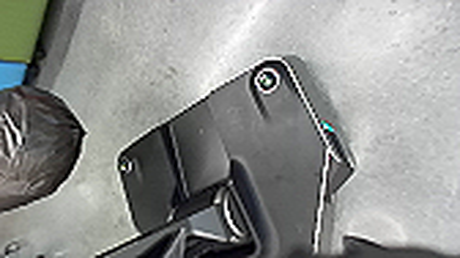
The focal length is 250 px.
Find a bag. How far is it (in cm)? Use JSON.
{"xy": [36, 146], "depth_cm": 51.3}
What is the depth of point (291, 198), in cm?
54.6
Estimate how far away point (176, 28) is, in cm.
101.3
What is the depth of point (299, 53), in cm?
79.9
